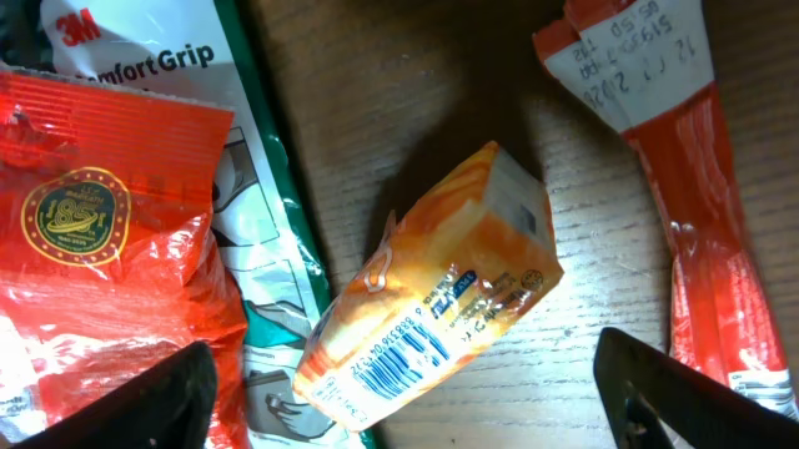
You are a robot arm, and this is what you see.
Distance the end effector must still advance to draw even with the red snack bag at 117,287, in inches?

0.9 inches

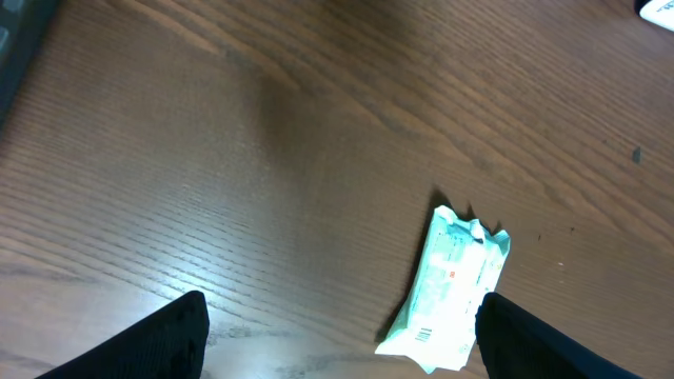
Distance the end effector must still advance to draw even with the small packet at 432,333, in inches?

5.0 inches

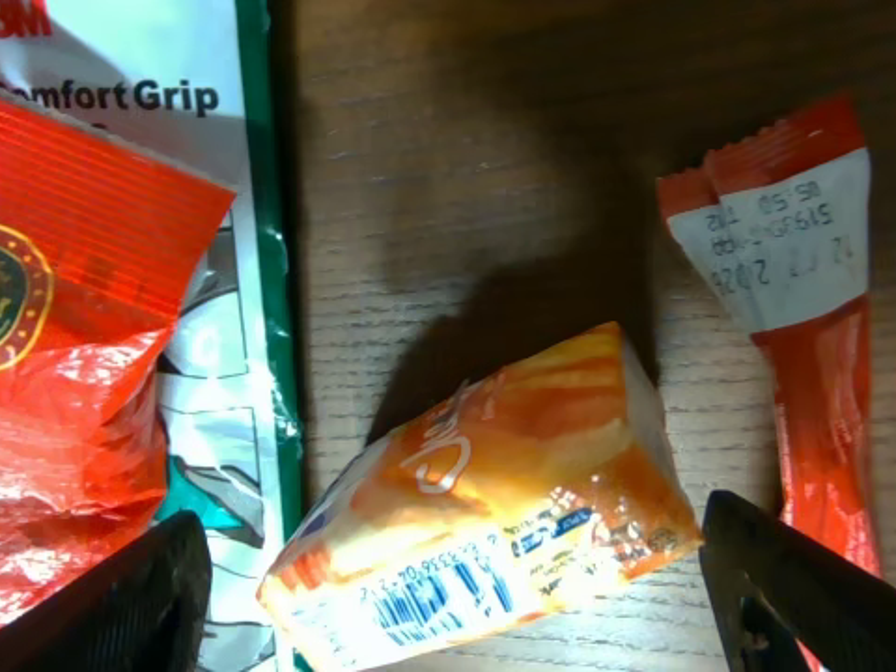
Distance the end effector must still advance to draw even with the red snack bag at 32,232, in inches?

1.2 inches

